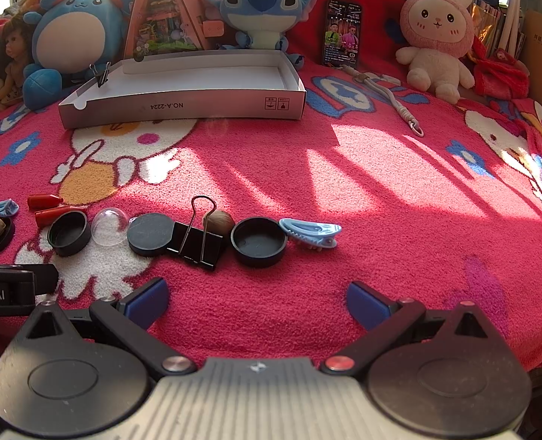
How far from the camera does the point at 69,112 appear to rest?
0.257 metres

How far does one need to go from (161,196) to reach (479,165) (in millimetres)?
366

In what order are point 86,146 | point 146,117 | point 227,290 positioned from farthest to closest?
1. point 146,117
2. point 86,146
3. point 227,290

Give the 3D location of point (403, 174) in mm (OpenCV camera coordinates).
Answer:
(127, -43, 244)

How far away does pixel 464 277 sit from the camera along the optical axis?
16.3 cm

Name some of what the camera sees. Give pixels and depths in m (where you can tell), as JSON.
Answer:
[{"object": "black cap", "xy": [258, 240], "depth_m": 0.174}, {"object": "small binder clip", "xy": [102, 75], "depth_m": 0.341}, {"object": "black disc", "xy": [149, 233], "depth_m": 0.169}, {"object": "clear dome", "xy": [109, 225]}, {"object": "beaded cord", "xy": [388, 95]}]

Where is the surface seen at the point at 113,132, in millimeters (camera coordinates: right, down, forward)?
(-177, -98, 268)

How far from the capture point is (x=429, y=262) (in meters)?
0.172

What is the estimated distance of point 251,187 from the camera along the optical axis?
0.220m

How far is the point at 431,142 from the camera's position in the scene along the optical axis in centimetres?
31.2

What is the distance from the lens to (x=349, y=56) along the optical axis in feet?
1.643

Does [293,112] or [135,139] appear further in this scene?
[293,112]

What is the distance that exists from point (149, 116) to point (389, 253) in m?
0.280

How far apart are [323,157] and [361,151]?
43 mm

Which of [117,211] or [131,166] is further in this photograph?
[131,166]

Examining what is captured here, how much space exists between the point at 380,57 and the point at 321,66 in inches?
5.72

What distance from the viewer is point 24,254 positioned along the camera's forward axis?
0.481 ft

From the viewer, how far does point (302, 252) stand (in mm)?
175
